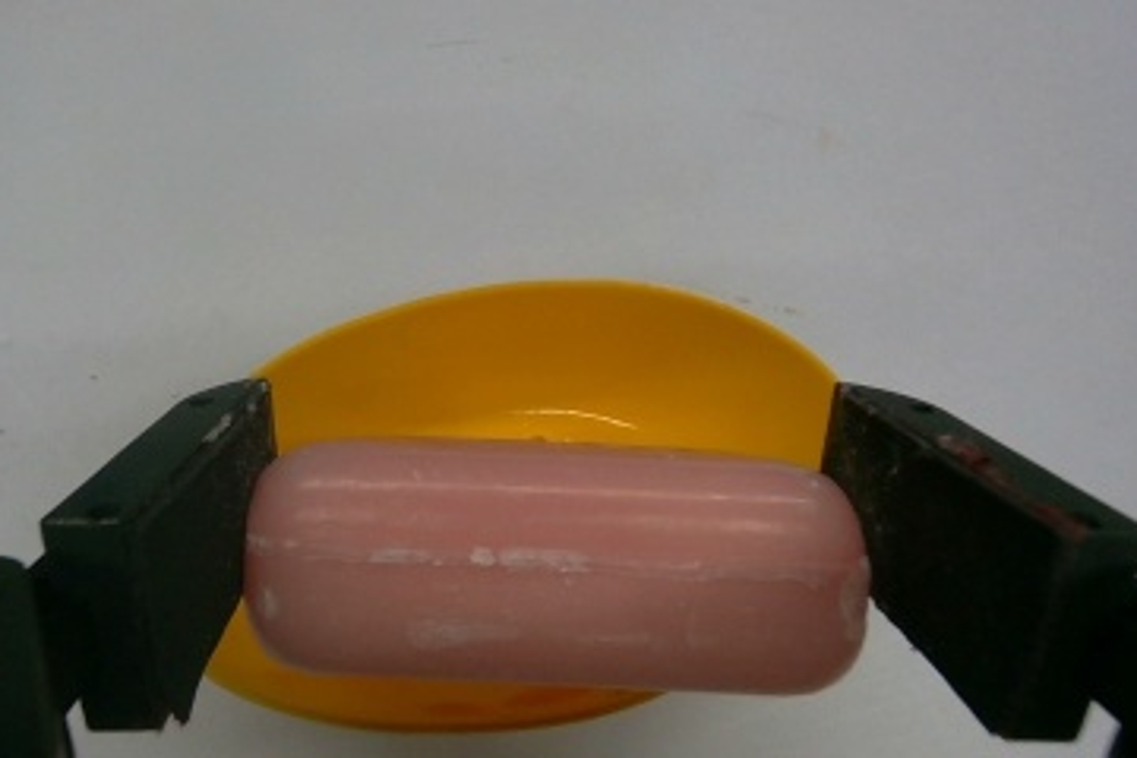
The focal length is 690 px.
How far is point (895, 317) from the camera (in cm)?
19.7
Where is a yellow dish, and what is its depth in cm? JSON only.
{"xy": [560, 361], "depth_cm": 14.5}
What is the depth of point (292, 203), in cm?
21.3
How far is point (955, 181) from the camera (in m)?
0.219
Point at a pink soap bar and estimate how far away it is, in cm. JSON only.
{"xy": [500, 560], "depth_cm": 7.5}
